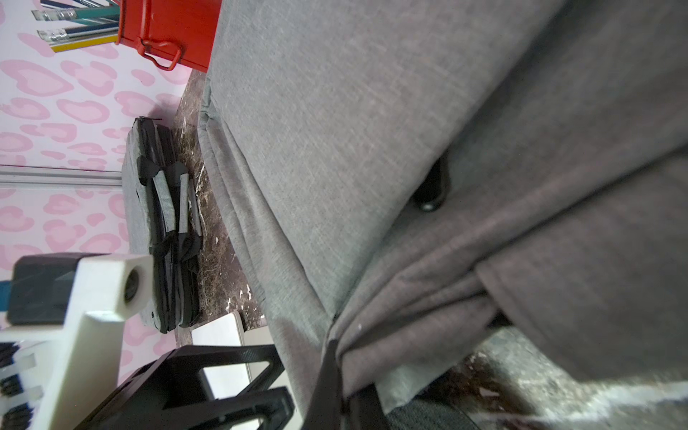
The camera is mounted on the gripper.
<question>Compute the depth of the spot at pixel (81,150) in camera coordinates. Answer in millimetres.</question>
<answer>Approx. 572 mm</answer>
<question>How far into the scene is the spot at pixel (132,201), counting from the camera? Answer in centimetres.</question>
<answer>Approx. 53.0 cm</answer>
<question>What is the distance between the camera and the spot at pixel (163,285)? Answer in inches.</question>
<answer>Approx. 17.7 in</answer>
